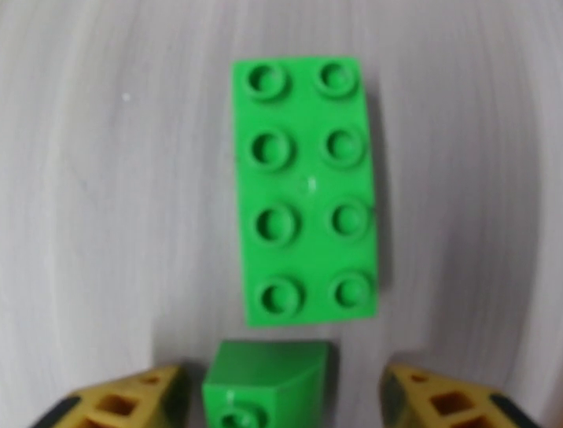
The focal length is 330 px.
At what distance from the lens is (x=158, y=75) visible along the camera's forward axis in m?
0.090

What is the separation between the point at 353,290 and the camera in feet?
0.239

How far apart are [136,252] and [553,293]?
0.516ft

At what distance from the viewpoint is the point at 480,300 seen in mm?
94

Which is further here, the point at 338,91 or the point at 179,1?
the point at 179,1

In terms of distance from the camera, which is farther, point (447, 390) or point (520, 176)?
point (520, 176)

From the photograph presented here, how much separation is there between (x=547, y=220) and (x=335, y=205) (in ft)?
0.312

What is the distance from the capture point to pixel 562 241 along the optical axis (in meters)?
0.095

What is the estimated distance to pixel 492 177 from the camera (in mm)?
93

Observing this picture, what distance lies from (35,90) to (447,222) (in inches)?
6.00

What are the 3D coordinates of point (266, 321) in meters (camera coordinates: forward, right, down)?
(0.071, -0.003, 0.024)

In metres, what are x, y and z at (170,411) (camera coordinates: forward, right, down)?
(0.071, -0.030, 0.052)

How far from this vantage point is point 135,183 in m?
0.090

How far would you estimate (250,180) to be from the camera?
0.071 metres

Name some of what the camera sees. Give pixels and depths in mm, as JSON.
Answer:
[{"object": "small green brick", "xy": [263, 400], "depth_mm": 62}, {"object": "flat eight-stud brick", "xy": [307, 191], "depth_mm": 71}]

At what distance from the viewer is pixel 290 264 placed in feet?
0.236

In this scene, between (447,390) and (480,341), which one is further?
(480,341)
